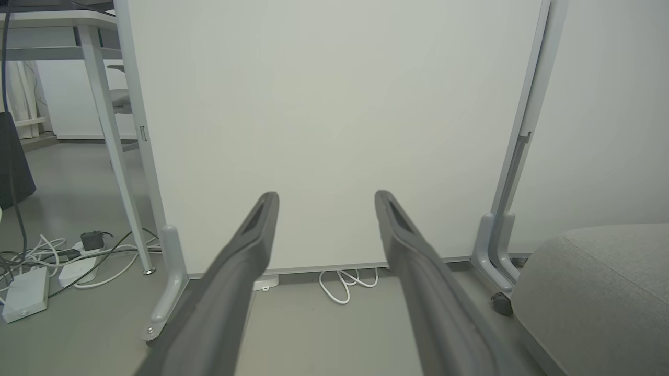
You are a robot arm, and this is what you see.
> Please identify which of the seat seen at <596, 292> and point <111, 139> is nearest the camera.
The seat seen at <596, 292>
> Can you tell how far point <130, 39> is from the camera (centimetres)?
53.8 centimetres
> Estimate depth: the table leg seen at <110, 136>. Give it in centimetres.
73.0 centimetres
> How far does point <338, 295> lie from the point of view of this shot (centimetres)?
79.5 centimetres
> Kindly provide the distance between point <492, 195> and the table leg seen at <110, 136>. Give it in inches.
46.0 inches
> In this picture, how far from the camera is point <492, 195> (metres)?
0.797 metres
